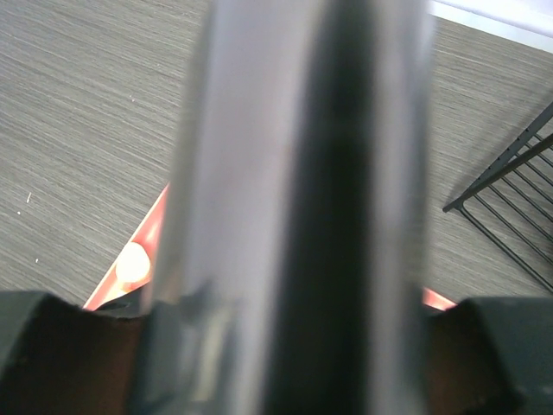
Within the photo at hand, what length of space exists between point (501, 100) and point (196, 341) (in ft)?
1.20

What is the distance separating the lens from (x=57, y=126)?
359 millimetres

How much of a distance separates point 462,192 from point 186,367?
0.30 meters

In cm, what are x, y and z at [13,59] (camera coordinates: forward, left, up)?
(38.8, 30.6, 17.1)

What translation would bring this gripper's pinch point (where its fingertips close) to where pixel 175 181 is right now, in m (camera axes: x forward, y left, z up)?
(0.167, 0.093, 0.042)

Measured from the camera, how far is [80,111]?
0.36m

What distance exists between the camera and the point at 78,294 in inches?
12.18

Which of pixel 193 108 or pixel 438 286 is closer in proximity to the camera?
pixel 438 286

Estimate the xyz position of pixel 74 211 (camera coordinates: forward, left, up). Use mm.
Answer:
(331, 201, -4)

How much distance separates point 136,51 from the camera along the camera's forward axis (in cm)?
37.7

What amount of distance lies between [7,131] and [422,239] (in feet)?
1.44

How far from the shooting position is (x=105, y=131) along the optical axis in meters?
0.35

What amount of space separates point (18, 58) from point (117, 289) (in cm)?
30.3

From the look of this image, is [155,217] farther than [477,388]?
Yes

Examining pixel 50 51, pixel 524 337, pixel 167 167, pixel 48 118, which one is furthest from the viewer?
pixel 50 51

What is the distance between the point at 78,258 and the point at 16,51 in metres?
0.27

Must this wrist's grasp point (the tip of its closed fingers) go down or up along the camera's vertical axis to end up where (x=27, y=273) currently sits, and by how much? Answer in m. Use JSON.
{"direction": "down", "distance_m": 0.045}

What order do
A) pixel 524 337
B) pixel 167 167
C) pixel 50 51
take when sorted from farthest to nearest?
pixel 50 51 → pixel 167 167 → pixel 524 337

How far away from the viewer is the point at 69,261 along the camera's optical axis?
0.32m

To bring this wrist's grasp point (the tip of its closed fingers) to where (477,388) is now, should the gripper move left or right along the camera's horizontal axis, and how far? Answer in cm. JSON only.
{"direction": "right", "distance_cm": 2.4}

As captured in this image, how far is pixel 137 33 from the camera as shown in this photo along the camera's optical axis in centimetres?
38.4

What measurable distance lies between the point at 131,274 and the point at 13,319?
0.28 meters

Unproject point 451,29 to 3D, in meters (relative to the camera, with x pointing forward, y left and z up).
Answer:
(0.352, -0.182, 0.186)

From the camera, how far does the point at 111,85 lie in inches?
14.47

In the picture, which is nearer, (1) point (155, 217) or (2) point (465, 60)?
(1) point (155, 217)

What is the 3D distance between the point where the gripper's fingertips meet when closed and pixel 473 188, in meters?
0.18

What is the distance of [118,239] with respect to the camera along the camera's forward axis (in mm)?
320
